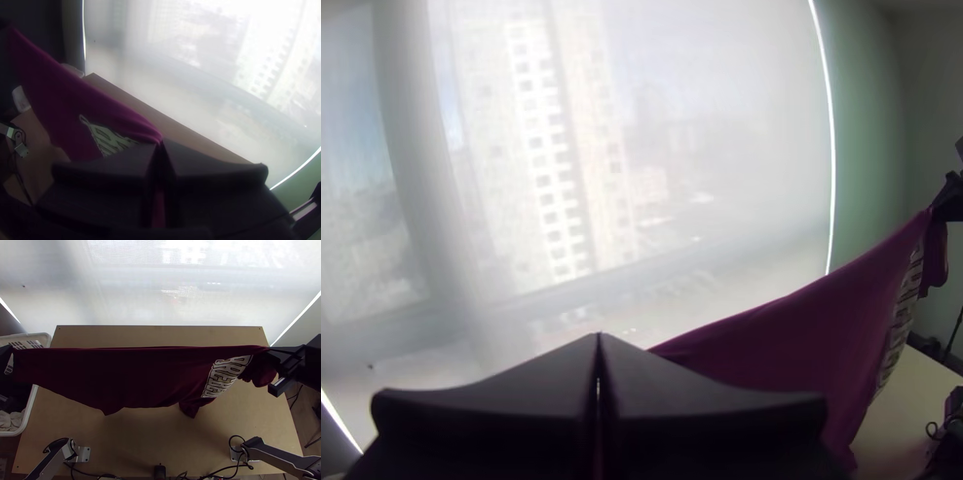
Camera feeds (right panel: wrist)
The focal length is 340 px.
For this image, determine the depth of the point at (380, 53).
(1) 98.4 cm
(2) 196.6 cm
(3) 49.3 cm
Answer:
(3)
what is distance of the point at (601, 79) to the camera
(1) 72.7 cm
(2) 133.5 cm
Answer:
(1)
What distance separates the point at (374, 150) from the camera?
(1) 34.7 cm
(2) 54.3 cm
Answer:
(2)
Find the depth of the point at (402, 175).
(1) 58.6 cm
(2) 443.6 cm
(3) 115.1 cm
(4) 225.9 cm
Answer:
(1)
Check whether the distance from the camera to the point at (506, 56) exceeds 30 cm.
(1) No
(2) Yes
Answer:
(2)
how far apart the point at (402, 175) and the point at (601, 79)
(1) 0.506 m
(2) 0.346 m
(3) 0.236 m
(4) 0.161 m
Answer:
(1)
